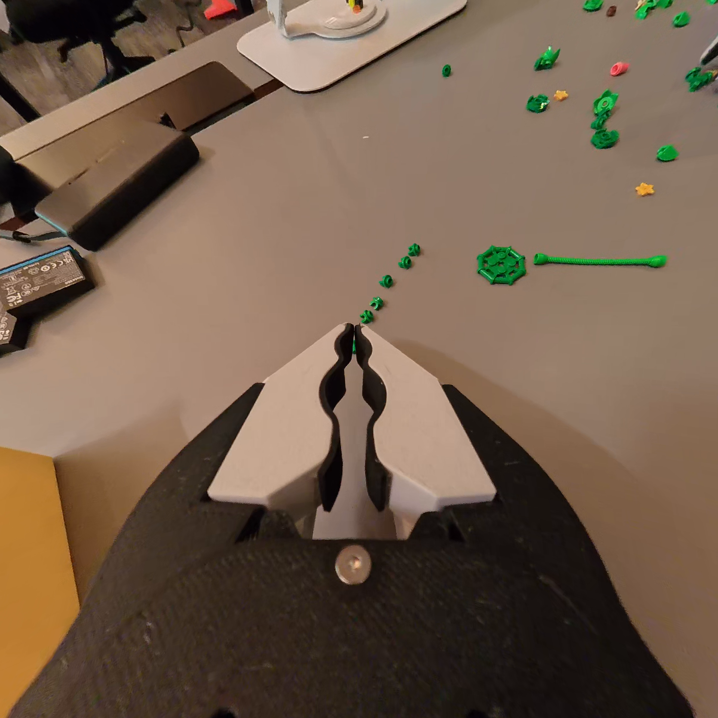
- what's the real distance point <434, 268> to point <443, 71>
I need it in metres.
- roughly 0.219 metres
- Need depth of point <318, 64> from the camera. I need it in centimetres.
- roughly 30.9 centimetres
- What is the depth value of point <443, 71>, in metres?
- roughly 0.276 metres
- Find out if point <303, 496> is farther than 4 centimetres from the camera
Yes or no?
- yes
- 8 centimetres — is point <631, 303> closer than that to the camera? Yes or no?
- no
